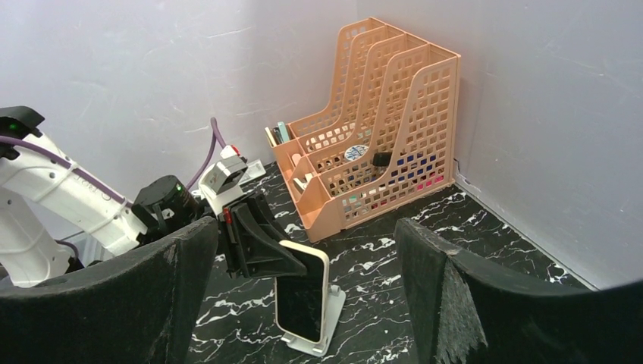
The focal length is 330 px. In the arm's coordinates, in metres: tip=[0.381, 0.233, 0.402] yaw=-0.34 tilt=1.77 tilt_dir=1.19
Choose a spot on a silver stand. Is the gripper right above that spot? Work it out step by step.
Silver stand: pixel (302, 345)
Going straight down, the gripper lands: below the picture
Gap right in the picture ≈ -0.097 m
Gap up in the picture ≈ 0.132 m
Picture right, in the arm's axes = (cos(yaw), sin(yaw)) = (cos(-0.34), sin(-0.34)) = (0.943, -0.333)
Picture up, in the arm's axes = (-sin(yaw), cos(yaw)) = (0.333, 0.943)
Move = gap right · picture right + gap up · picture up = -0.097 · (0.943, -0.333) + 0.132 · (0.333, 0.943) = (-0.048, 0.157) m
Goal = tip + move = (0.381, 0.233) + (-0.048, 0.157) = (0.333, 0.390) m
Length of the move = √((-0.048)² + 0.157²) = 0.164 m
Lined up (within 0.02 m)? 0.164 ≥ 0.02, so no
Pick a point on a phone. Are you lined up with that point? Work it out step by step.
Phone: pixel (300, 291)
Going straight down, the gripper lands: below the picture
Gap right in the picture ≈ -0.071 m
Gap up in the picture ≈ 0.148 m
Picture right, in the arm's axes = (cos(yaw), sin(yaw)) = (cos(-0.34), sin(-0.34)) = (0.943, -0.333)
Picture up, in the arm's axes = (-sin(yaw), cos(yaw)) = (0.333, 0.943)
Move = gap right · picture right + gap up · picture up = -0.071 · (0.943, -0.333) + 0.148 · (0.333, 0.943) = (-0.018, 0.163) m
Goal = tip + move = (0.381, 0.233) + (-0.018, 0.163) = (0.363, 0.396) m
Length of the move = √((-0.018)² + 0.163²) = 0.164 m
Lined up (within 0.02 m)? 0.164 ≥ 0.02, so no
